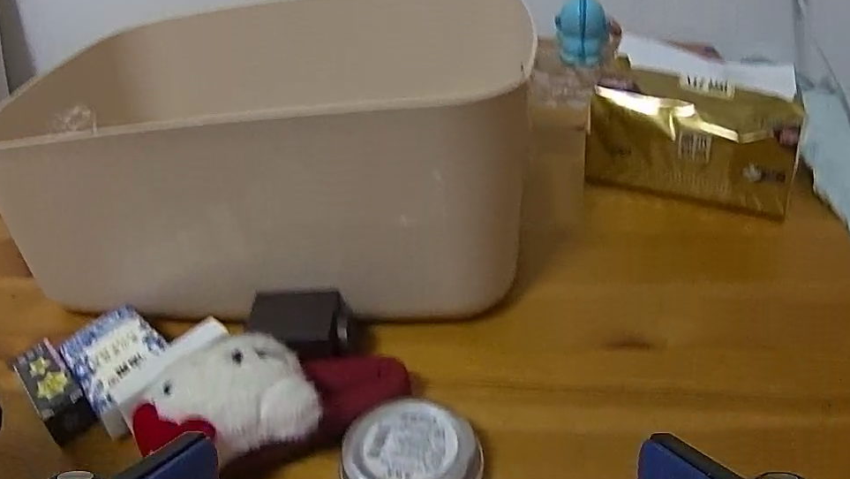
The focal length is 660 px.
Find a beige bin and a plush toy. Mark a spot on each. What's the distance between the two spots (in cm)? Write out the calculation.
Beige bin: at (195, 165), depth ≈ 25.6 cm
Plush toy: at (264, 405), depth ≈ 23.2 cm
Gap in the image plane ≈ 10.0 cm
Depth gap = 25.6 - 23.2 = 2.4 cm
Distance = √(gap in the image plane² + depth gap²) = √(10.0² + 2.4²) = 10.3 cm
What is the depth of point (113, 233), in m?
0.288
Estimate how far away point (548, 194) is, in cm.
41.0
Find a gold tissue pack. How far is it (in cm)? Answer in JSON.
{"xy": [695, 137], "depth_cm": 36.1}
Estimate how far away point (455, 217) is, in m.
0.272
